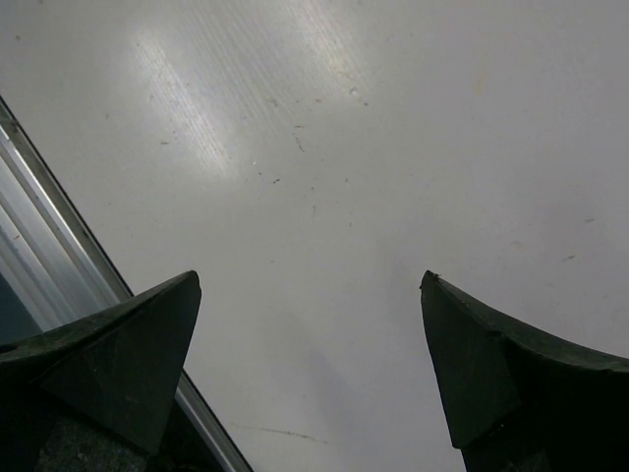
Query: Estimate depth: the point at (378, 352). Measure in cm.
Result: The point at (378, 352) sits about 36.9cm away.
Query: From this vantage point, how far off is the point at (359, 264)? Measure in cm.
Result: The depth is 35.6cm.
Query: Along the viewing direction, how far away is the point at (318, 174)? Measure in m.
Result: Maybe 0.346m.
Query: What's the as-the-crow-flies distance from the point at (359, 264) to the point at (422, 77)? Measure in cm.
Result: They're about 17.1cm apart.
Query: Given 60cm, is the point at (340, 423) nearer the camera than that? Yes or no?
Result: yes
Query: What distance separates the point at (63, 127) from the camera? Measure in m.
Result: It's about 0.356m away.
